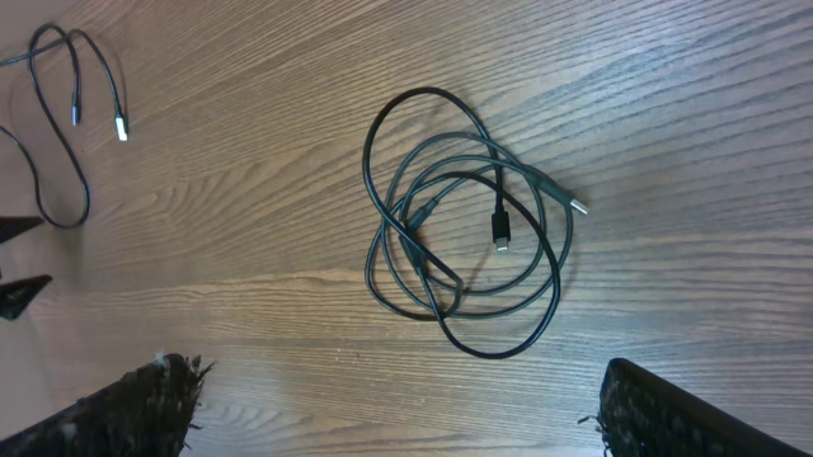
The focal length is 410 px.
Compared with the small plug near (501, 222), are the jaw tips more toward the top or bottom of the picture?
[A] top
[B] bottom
B
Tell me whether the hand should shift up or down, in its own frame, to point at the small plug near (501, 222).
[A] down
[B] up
A
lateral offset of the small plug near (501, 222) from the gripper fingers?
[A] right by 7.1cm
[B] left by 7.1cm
A
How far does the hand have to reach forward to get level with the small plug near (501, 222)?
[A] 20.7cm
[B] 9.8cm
A
